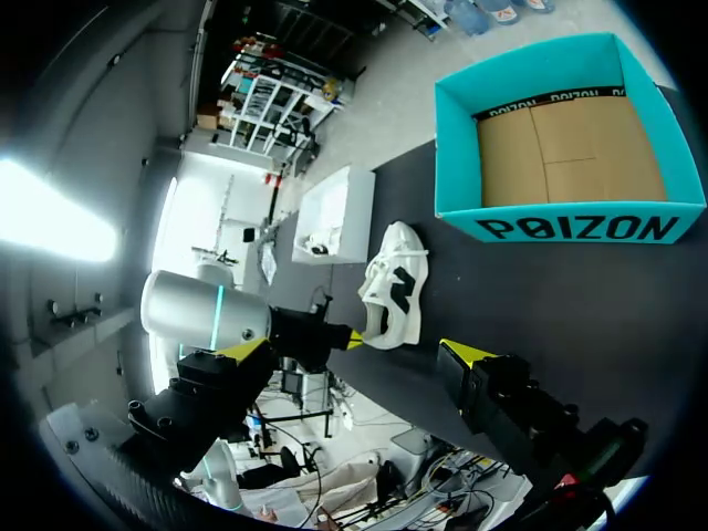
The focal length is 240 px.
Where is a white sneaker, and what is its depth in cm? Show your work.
Location: (396, 273)
Endpoints: (384, 349), (401, 222)
Size in the image = √((401 - 384)² + (349 - 222)²) = 128 px
True size ≈ 27.8 cm
Distance = focal length · true size / size in the image = 240 · 27.8 / 128 = 52.1 cm
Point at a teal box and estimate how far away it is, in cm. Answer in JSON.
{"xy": [500, 83], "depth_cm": 27.3}
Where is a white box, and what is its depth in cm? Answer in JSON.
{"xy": [335, 207], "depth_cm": 89.3}
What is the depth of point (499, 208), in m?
0.229
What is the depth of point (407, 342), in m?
0.482
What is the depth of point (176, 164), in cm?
357.9
